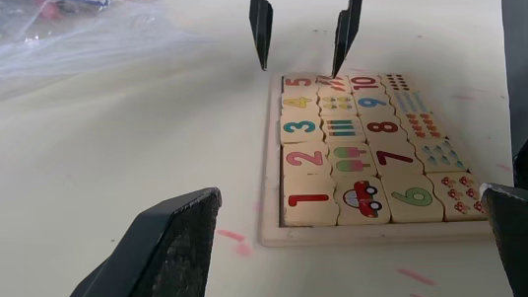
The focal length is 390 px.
depth from camera for the tile at (x=360, y=197)
Round it. Write numbers in words.

eight inches

Not the length, the width: how wide is the tile at (x=360, y=197)? Round it. Write numbers in words.

one inch

How far is the puzzle board from where the picture was taken? Round it. Write numbers in words.

nine inches

